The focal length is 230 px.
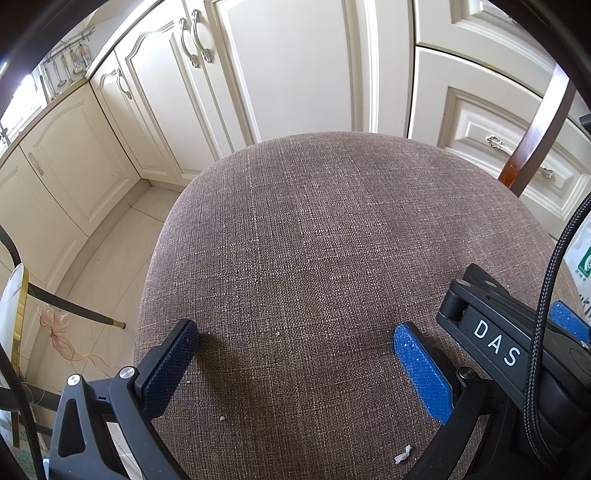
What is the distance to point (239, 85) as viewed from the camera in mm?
377

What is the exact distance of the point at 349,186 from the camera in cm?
14.8

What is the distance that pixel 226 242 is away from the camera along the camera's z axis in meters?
0.129

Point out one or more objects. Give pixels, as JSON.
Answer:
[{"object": "white scrap", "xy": [404, 455]}]

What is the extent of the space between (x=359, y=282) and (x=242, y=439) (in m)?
0.091

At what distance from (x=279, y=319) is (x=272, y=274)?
23mm

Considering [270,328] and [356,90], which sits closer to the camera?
[270,328]

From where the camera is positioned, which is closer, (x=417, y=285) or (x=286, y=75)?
(x=417, y=285)

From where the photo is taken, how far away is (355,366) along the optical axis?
0.090 m

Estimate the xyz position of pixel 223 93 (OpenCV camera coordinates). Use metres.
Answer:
(-0.162, -0.356, 0.397)

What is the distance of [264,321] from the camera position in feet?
0.339

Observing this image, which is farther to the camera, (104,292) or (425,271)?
(104,292)

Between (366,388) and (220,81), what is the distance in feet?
1.804

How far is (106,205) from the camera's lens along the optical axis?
90.9cm

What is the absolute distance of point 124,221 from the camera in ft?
3.285

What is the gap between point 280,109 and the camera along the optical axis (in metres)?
0.395

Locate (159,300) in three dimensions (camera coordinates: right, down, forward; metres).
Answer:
(-0.076, 0.024, 0.112)

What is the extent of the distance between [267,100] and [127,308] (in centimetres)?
86.0
